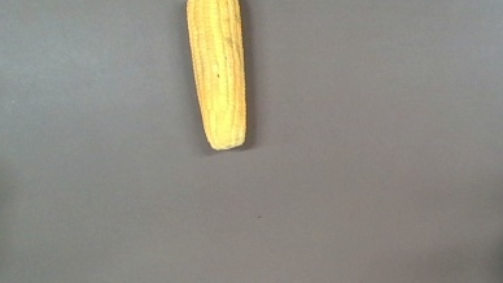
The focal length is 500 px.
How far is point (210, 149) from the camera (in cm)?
53.5
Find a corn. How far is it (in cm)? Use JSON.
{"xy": [214, 17], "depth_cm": 46.2}
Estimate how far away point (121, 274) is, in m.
0.561
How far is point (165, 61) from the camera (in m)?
0.515
